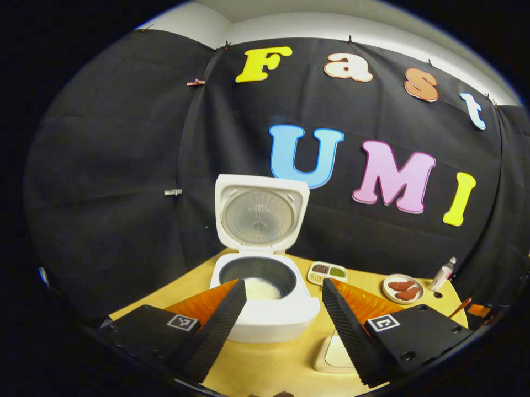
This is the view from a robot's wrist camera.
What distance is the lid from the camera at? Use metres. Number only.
0.453
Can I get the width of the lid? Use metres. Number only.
0.242
